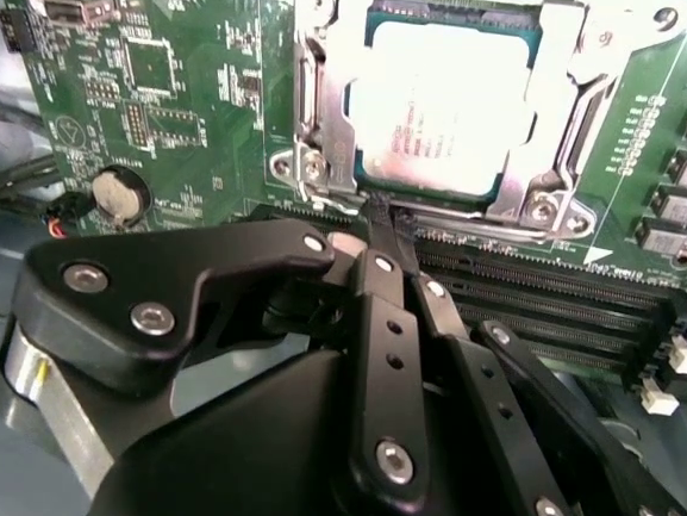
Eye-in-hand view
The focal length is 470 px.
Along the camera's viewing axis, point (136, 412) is 0.07 meters out.
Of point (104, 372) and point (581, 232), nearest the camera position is point (104, 372).
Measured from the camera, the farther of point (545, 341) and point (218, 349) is point (545, 341).
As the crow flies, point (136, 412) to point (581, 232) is 0.13 meters.
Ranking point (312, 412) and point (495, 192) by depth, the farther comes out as point (495, 192).
